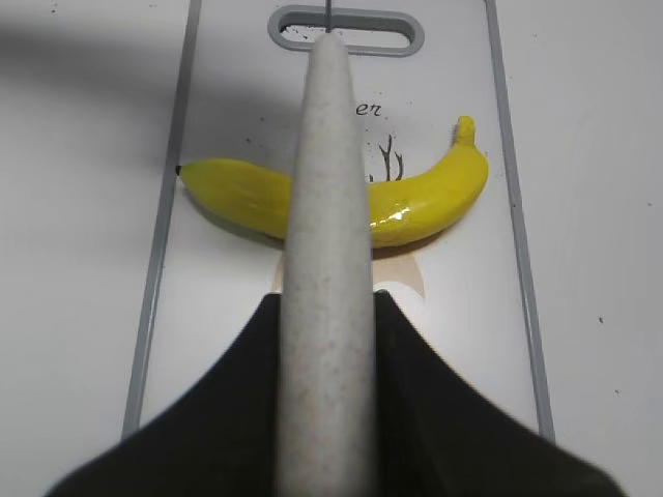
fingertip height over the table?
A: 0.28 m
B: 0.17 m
B
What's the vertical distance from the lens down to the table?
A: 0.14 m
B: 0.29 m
B
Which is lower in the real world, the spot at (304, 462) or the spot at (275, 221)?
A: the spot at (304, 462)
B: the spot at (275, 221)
B
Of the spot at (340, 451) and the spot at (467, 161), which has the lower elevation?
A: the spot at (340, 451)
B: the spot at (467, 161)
B
